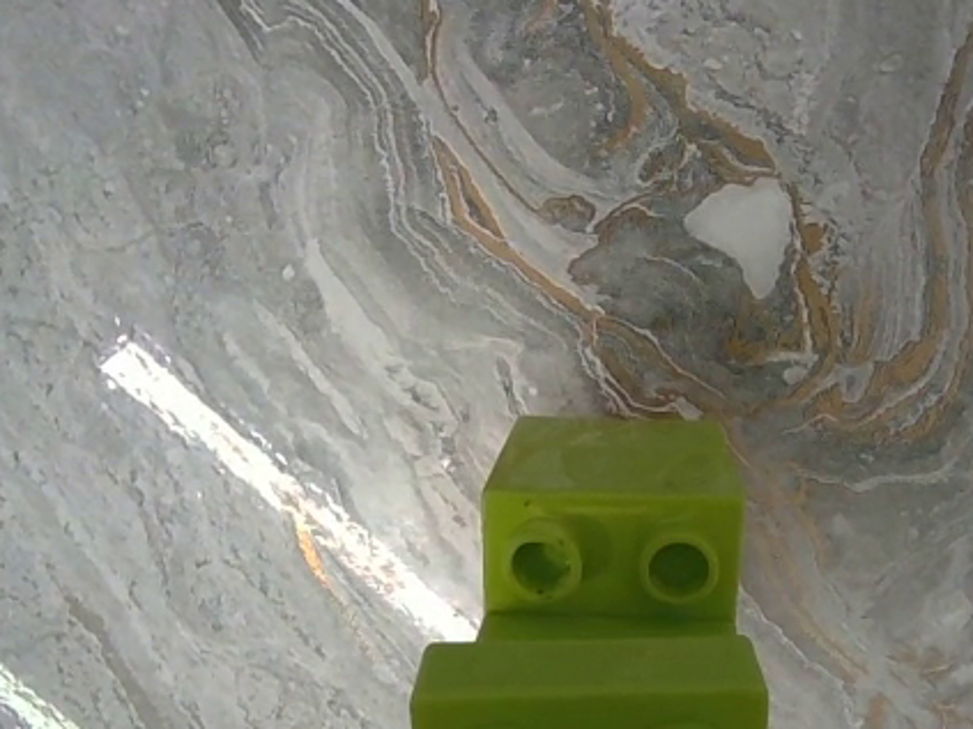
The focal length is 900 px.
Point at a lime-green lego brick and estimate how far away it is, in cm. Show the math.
Location: (613, 518)
Opposite edges: (483, 513), (741, 521)
Size in pixels = sqrt((741 - 483)**2 + (521 - 513)**2) = 258 px
Real size ~ 2.9 cm
Depth = focal length * real size / size in pixels = 900 * 2.9 / 258 = 10.1 cm
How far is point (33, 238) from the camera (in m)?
0.177
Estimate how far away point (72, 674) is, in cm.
20.8
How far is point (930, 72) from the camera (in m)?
0.159
